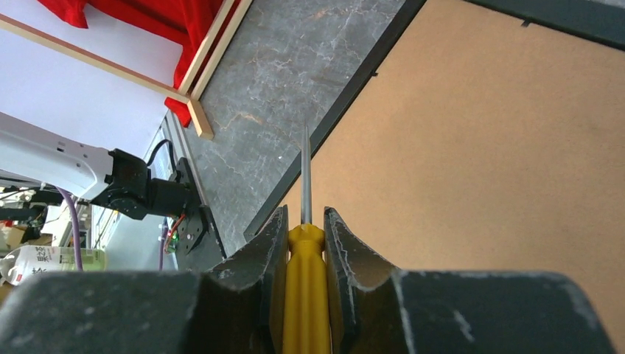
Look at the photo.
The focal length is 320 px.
What depth would a depth sensor at the camera report for the spot at x=551, y=19, in metres?
Answer:
0.207 m.
how about the spot at x=555, y=193, is it farther than 0.11 m from the camera
Return a boolean.
Answer:
True
For this image, determine the depth of the spot at x=495, y=183. Give it in metres.
Answer:
0.210 m.
Taking the spot at x=430, y=158 as the reference, how far behind it is the spot at x=198, y=120 in depth, in metres?
Answer:
0.335 m.
